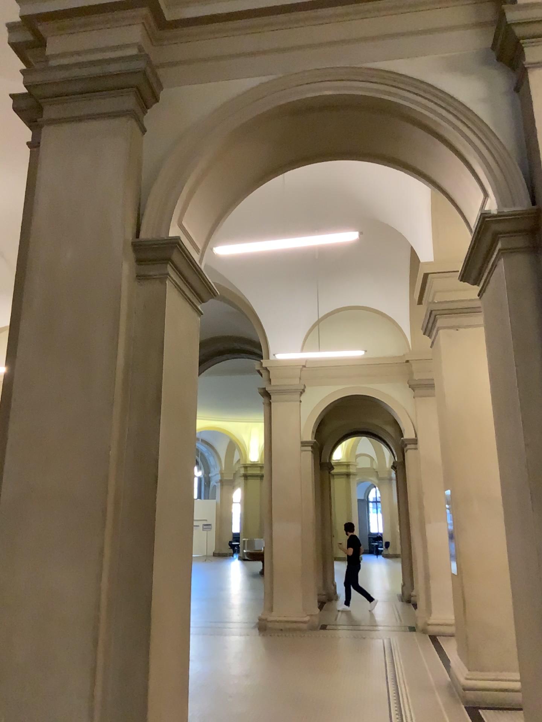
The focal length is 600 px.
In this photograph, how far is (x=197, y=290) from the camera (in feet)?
12.0

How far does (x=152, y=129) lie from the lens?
355 centimetres

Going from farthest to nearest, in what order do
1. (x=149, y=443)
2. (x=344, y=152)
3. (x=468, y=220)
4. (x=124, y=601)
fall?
(x=344, y=152) > (x=468, y=220) > (x=149, y=443) > (x=124, y=601)

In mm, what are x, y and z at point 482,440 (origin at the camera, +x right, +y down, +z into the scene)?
(1243, 507, 3508)

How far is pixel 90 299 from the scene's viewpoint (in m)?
3.09

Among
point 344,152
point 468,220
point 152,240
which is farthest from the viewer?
point 344,152

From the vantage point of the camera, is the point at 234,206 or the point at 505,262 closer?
the point at 505,262

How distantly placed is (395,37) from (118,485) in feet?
9.48

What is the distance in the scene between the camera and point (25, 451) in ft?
9.64

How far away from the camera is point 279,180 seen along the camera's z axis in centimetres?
415

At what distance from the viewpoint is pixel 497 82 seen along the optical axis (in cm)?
324

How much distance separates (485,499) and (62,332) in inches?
98.2

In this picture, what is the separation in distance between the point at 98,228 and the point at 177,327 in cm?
67

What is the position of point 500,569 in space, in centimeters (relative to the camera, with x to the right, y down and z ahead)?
(122, 115, 318)

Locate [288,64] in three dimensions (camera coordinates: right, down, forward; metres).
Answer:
(0.11, -1.69, 3.51)

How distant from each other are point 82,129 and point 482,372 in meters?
2.71

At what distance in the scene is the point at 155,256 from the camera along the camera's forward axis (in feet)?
10.7

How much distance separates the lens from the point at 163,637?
112 inches

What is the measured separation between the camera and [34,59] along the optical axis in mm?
3508

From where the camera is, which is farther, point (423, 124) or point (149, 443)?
point (423, 124)

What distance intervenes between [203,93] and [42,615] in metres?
2.92

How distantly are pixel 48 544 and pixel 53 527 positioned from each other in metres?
0.08
